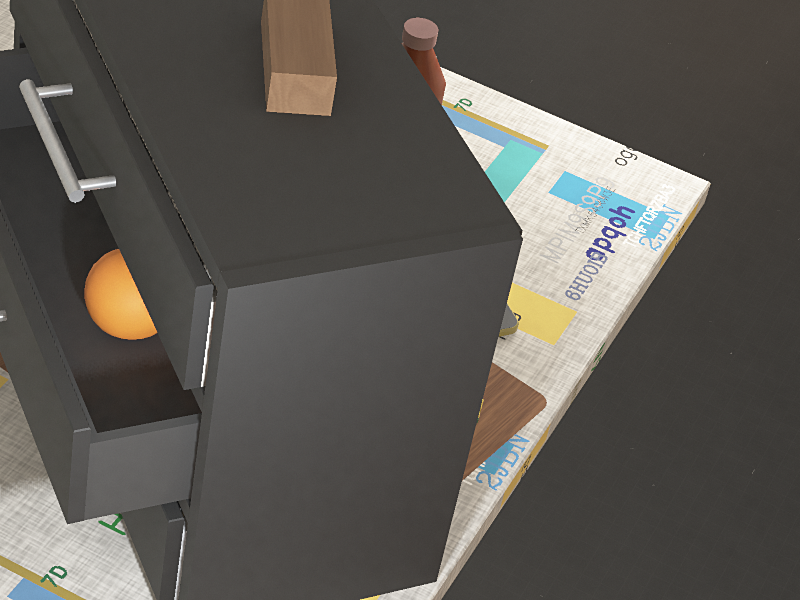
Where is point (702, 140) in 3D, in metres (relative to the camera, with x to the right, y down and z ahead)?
(0.480, -0.253, 3.403)

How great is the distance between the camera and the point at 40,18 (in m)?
1.602

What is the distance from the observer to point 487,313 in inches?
56.90

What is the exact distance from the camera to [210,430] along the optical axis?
1.415 metres

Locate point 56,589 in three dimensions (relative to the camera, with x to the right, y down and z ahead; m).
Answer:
(-0.254, 0.214, 1.584)

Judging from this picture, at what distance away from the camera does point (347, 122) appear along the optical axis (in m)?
1.469

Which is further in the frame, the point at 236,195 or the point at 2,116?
the point at 2,116

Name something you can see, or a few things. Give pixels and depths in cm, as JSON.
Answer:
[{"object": "block", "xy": [298, 56], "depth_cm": 146.0}]

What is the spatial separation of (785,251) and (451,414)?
1.815 meters

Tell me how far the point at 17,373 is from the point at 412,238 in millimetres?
326

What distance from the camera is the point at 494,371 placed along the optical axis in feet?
5.980

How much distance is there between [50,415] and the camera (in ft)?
4.769

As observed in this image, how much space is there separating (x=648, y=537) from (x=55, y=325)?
1.332m

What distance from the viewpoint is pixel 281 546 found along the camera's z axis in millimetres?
1534

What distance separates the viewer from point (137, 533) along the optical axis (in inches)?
62.49

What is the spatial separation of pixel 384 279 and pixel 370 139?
12.5cm

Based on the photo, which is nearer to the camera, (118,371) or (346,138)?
(346,138)
